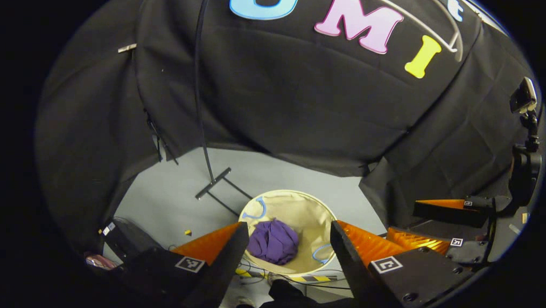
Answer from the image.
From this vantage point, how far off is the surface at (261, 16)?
Approx. 45.2 cm
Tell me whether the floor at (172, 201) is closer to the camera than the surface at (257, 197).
No
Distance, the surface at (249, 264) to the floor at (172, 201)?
Approx. 65.1 cm
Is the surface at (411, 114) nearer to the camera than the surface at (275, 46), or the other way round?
The surface at (275, 46)
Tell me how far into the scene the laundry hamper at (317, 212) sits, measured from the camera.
Approx. 75.7 cm
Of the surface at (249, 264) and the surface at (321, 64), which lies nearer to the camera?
The surface at (321, 64)
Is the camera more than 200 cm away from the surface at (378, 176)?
No
